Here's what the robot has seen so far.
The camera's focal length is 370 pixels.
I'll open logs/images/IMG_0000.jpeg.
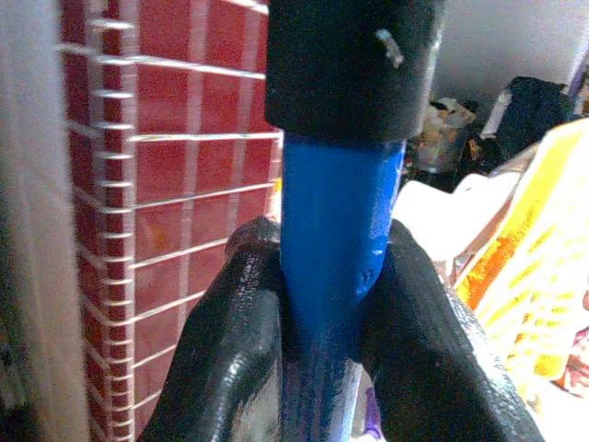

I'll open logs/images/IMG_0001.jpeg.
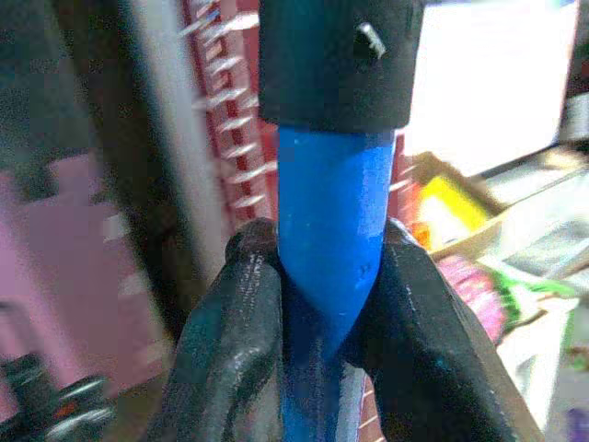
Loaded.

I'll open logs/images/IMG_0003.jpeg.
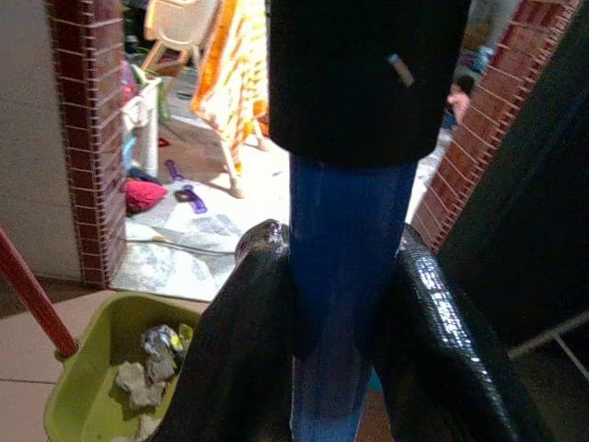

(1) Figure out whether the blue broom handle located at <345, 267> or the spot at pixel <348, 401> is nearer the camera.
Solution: the blue broom handle located at <345, 267>
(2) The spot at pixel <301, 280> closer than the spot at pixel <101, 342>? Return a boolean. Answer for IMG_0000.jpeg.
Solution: true
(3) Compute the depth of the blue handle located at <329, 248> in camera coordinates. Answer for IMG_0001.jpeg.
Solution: 6.0 cm
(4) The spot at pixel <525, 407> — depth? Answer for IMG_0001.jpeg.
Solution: 5.3 cm
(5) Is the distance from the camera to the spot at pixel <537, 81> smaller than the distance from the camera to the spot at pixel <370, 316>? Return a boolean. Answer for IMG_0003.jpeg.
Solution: false
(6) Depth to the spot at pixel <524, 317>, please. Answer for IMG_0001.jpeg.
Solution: 73.3 cm
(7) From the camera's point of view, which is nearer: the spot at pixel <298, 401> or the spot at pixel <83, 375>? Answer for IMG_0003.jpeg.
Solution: the spot at pixel <298, 401>
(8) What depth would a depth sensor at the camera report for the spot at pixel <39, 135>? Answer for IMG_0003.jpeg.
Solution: 80.7 cm
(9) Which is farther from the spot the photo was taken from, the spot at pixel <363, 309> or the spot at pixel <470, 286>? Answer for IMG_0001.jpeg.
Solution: the spot at pixel <470, 286>
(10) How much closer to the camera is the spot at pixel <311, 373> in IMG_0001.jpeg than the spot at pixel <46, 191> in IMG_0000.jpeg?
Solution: 28.5 cm
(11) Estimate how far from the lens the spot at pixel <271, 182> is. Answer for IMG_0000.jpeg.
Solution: 37.7 cm
